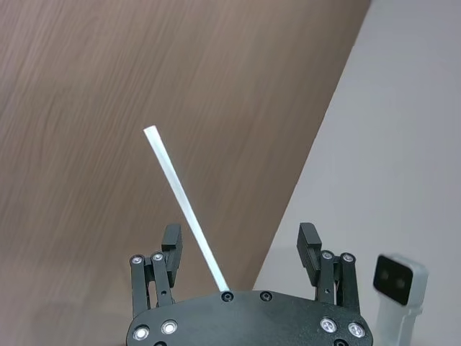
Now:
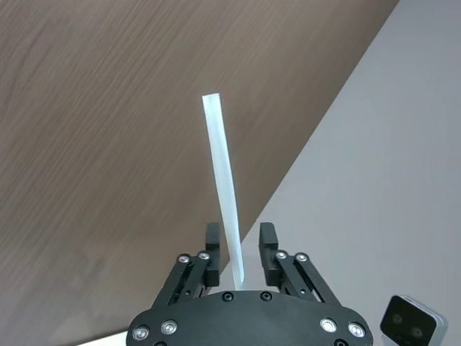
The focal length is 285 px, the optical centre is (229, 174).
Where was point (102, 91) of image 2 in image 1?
[108, 126]
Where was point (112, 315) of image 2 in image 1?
hidden
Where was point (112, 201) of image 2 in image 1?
[137, 212]
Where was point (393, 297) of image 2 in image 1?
[379, 257]
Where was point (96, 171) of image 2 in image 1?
[118, 189]
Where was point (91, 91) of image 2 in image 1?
[99, 128]
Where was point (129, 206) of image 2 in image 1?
[153, 214]
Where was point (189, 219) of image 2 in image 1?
[213, 218]
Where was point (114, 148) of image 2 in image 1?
[129, 169]
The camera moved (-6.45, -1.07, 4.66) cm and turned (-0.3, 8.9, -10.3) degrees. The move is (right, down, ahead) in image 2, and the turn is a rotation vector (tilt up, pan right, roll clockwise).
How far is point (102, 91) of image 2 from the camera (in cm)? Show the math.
In image 1: (108, 126)
Lens distortion: small
With the camera's turn undone = (108, 126) rotated by (0.3, -8.9, 10.3) degrees = (64, 94)
Parallax in x = 64 - 102 = -38 px
Pixels from centre = 64 - 229 = -165 px
Depth = (focal length · move right - pixels from centre · move ahead) / parallax = (285 · (-6.45) - (-165) · 4.66) / (-38) = (-1838.25 - (-768.9)) / (-38) = -1069.35 / (-38) = 28.1 cm
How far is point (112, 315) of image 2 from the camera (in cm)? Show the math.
In image 1: hidden, so can't triangulate
Estimated depth ≈ 49.0 cm
